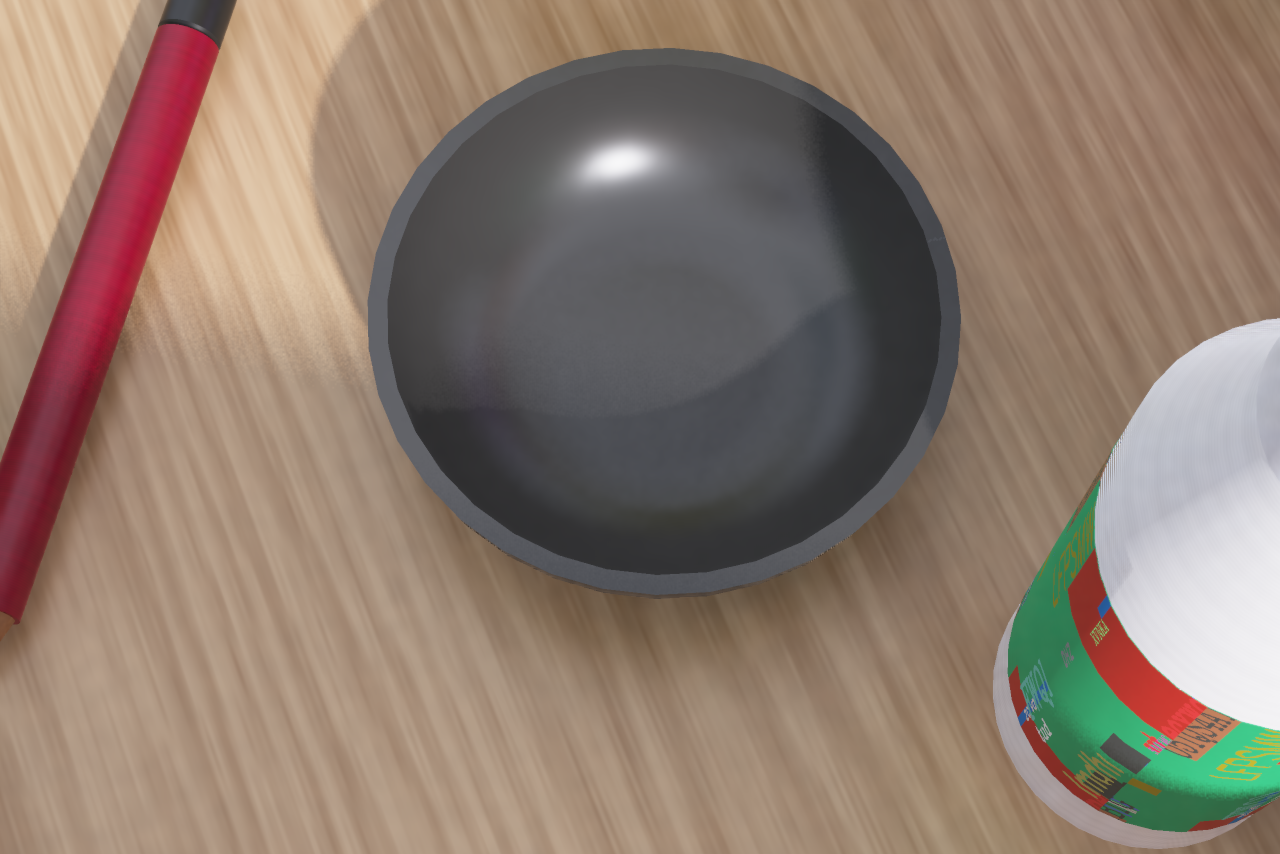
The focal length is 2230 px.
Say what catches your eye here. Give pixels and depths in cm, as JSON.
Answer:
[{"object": "bowl", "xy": [664, 322], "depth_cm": 36.2}]

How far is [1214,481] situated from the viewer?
0.240 m

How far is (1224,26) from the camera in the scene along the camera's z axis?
1.266 ft

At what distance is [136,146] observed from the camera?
0.365 meters

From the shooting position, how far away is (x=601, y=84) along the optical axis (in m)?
0.355

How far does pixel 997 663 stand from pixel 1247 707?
8.8 centimetres

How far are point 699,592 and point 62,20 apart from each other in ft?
0.512

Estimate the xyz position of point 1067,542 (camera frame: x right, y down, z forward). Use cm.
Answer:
(5.5, 1.5, 29.0)

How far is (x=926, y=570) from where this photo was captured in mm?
352

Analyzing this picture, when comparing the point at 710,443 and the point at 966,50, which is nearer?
the point at 710,443

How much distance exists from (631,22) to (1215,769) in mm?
170

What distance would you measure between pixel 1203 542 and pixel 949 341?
98mm

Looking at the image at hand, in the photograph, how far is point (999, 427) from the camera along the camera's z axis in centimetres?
36.0

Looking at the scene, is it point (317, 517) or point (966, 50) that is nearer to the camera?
point (317, 517)

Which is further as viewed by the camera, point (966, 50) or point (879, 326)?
point (966, 50)

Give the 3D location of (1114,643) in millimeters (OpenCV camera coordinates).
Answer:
(58, 26, 271)

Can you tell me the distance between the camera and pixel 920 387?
341 millimetres

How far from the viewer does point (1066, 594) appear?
11.29 inches
